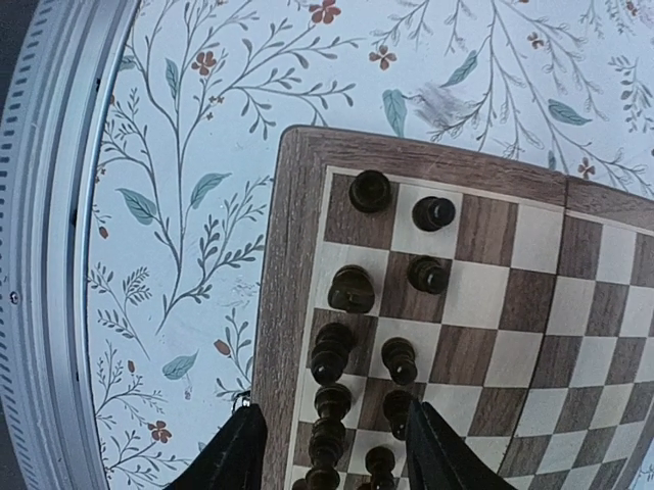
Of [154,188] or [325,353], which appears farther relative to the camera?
[154,188]

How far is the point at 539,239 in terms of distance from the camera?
148 millimetres

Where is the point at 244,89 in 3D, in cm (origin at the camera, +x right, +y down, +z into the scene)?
(-4.7, -8.6, 17.9)

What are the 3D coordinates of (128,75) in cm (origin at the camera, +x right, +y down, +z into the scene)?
(-13.0, -10.8, 18.2)

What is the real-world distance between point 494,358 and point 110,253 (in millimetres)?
225

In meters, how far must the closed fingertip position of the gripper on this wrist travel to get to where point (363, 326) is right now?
0.066

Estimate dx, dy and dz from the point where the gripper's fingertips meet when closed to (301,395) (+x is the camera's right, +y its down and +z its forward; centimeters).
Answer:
(-1.5, 2.3, 6.6)

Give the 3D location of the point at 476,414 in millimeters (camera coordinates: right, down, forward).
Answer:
(76, 89, 154)

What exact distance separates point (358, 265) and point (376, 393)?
6.3 centimetres

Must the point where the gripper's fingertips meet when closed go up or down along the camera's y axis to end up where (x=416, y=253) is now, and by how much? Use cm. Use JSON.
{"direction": "up", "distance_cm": 4.7}

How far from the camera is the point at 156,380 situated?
190 millimetres

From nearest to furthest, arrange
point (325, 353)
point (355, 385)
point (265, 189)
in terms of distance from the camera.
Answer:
point (325, 353)
point (355, 385)
point (265, 189)

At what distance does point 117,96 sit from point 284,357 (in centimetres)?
19.0

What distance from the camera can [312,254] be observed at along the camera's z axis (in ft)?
0.511

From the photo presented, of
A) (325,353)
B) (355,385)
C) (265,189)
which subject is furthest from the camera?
(265,189)

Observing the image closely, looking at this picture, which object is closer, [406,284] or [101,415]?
[406,284]

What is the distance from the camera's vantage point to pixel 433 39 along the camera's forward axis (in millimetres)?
172

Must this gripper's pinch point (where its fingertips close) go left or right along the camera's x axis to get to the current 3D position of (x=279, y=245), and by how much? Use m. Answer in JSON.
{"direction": "left", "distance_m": 0.024}

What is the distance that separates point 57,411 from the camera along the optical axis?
0.646 ft

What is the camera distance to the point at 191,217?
18.3 cm

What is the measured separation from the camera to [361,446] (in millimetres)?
159

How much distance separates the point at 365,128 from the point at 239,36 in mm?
95

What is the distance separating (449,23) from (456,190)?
0.358 ft

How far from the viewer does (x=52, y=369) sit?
0.195 metres

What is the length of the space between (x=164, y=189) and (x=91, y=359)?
13.1 cm

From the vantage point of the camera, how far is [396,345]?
0.148 meters

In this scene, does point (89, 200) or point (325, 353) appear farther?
point (89, 200)
